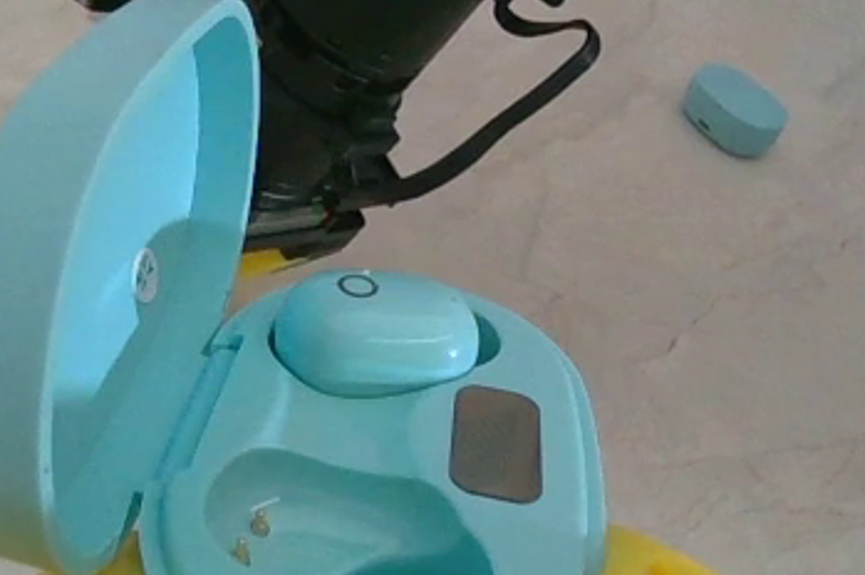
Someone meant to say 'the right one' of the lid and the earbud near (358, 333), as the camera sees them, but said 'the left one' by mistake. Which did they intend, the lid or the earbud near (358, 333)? The earbud.
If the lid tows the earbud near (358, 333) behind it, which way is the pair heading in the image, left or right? Left.
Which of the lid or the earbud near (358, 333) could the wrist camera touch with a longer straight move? The earbud.
